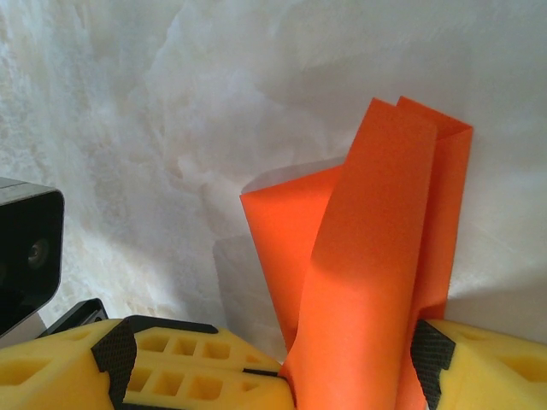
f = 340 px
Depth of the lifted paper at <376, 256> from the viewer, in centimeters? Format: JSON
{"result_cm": 7.4}
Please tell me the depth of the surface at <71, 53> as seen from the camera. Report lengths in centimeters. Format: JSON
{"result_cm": 19.4}
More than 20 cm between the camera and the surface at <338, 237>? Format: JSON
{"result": false}
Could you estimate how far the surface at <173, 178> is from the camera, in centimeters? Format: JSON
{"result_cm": 15.7}
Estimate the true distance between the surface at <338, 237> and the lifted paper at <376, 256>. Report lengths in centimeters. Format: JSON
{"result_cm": 0.9}
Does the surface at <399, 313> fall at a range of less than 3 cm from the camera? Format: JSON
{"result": false}
